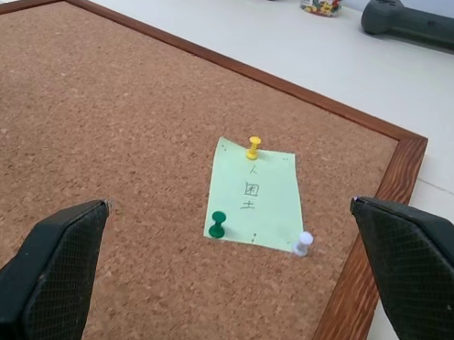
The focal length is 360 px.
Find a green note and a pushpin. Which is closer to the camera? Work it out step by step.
Green note: pixel (254, 192), depth ≈ 20.0 cm
Pushpin: pixel (252, 153), depth ≈ 22.3 cm
Compare the depths: 20.0 < 22.3
Closer to the camera: green note
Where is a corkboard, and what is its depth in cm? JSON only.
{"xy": [48, 107], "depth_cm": 23.5}
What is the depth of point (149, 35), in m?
0.34
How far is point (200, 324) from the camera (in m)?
0.14
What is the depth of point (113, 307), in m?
0.14
